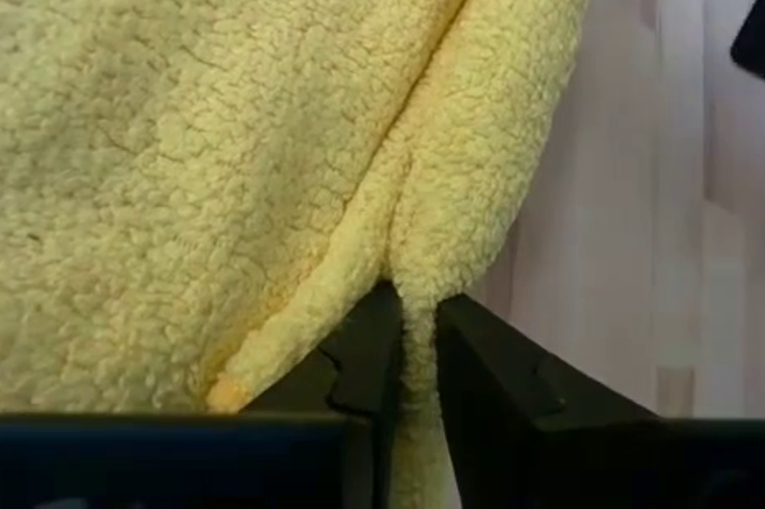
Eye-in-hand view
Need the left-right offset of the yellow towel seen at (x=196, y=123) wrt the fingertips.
0.040m left.

